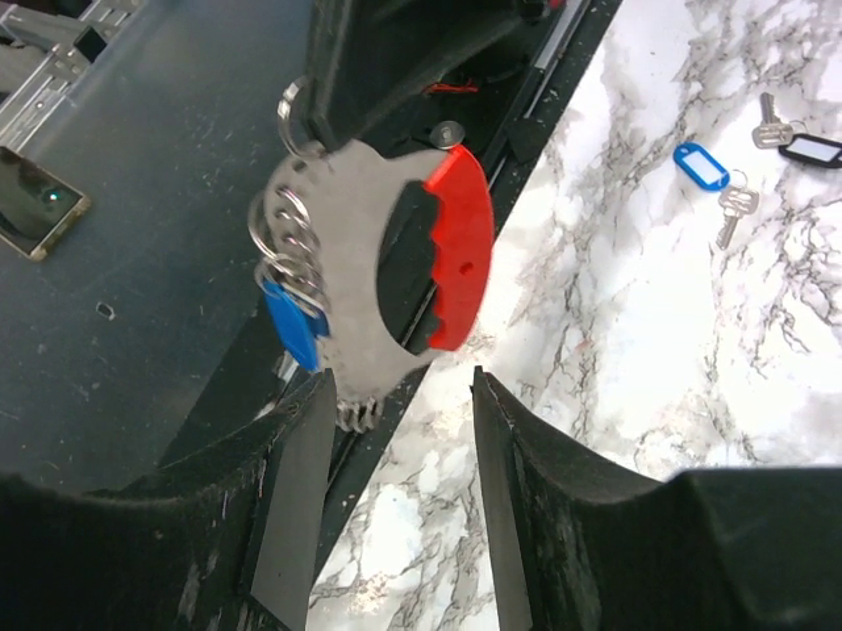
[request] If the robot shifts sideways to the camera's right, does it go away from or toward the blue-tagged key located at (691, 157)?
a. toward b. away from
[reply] a. toward
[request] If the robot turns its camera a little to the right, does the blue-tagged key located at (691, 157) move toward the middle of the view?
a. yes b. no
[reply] a. yes
